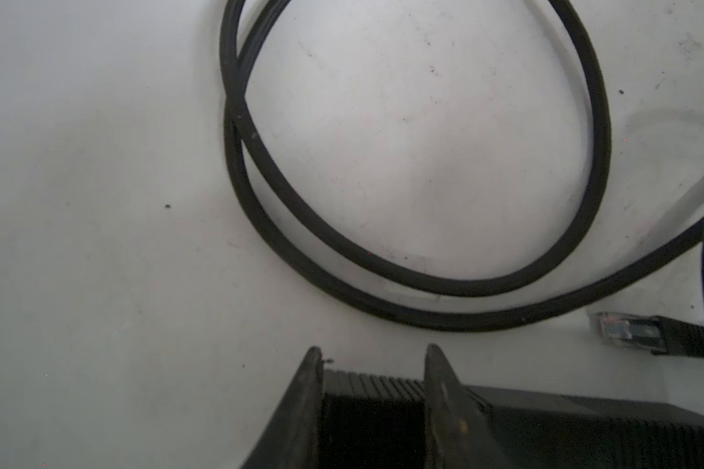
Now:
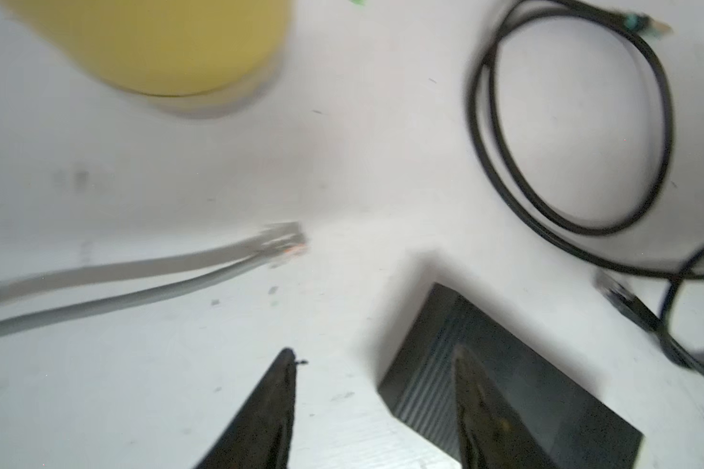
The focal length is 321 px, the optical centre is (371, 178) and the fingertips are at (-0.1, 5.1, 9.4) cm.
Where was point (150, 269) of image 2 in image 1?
out of view
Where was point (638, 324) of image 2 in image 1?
[692, 355]
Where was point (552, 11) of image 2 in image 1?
out of view
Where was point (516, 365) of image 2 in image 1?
out of view
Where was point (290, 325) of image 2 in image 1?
out of view
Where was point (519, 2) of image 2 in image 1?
out of view
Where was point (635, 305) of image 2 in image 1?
[668, 330]
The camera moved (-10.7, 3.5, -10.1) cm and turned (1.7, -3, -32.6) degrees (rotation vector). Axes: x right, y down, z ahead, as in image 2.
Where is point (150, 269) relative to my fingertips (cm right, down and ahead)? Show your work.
Same point in image 1: out of view, so can't triangulate
Estimated depth ≈ 16.8 cm
Right of the camera ≈ -11.6 cm
Down from the camera ≈ 4.5 cm
From the fingertips = (right, down, depth) - fingertips = (-11.6, 4.5, 16.8) - (-0.1, 5.1, 9.4) = (-11.5, -0.6, 7.4) cm
Is that point where the fingertips would close? no
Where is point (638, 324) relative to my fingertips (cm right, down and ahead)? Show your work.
Same point in image 1: (692, 355)
Lens distortion: small
With the camera's turn undone = (692, 355) rotated by (-1.7, 3, 32.6) degrees = (572, 537)
Disparity in y = 537 - 324 = 213 px
Pixels from centre = 537 - 178 = 359 px
Depth = (focal length × move down - pixels from centre × move ahead) / disparity = (321 × 3.5 - 359 × (-10.1)) / 213 = (1123.5 - (-3625.9)) / 213 = 4749.4 / 213 = 22.3 cm
Right of the camera ≈ 18.6 cm
Down from the camera ≈ 9.5 cm
From the fingertips = (right, down, depth) - fingertips = (18.6, 9.5, 22.3) - (-0.1, 5.1, 9.4) = (18.7, 4.4, 12.9) cm
Is that point where the fingertips would close? no
